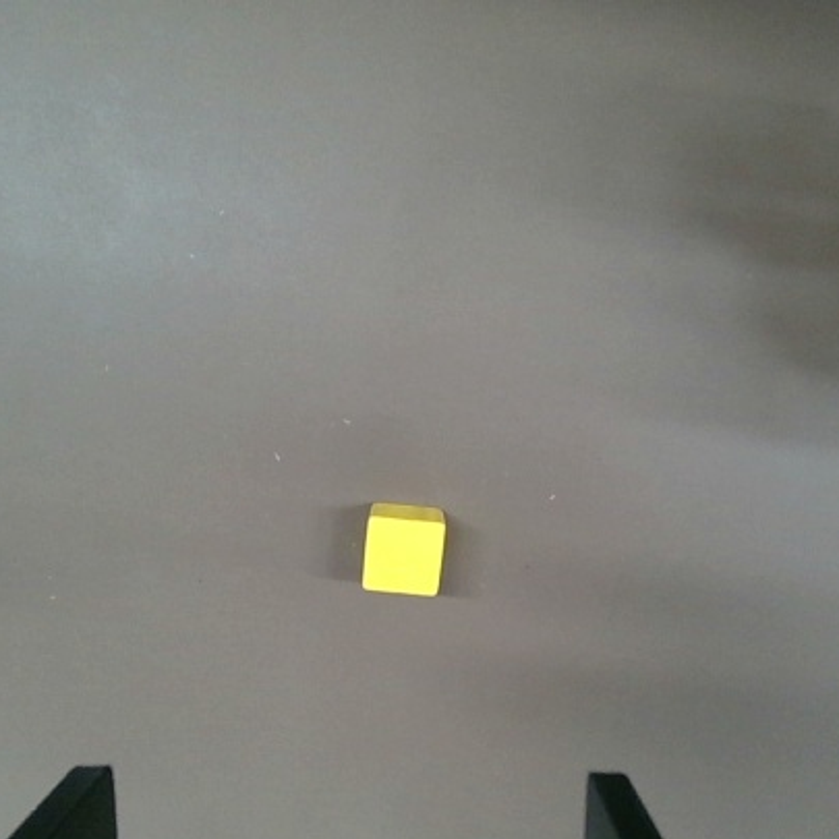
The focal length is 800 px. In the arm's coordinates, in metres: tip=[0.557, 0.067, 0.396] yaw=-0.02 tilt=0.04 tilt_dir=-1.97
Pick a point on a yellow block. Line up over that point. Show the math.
Yellow block: at (402, 537)
Going straight down, the gripper lands at: (399, 495)
Error right in the picture ≈ 0.002 m
Error up in the picture ≈ -0.020 m
Picture right, in the arm's axes = (cos(yaw), sin(yaw)) = (cos(-0.02), sin(-0.02)) = (1.000, -0.020)
Picture up, in the arm's axes = (-sin(yaw), cos(yaw)) = (0.020, 1.000)
Move = error right × picture right + error up × picture up = 0.002 × (1.000, -0.020) + (-0.020) × (0.020, 1.000) = (0.002, -0.020) m
Target = tip + move = (0.557, 0.067) + (0.002, -0.020) = (0.559, 0.047) m
Distance to move = √(0.002² + (-0.020)²) = 0.02010 m
Lined up before moving (within 0.02 m)? 0.02010 ≥ 0.02, so no
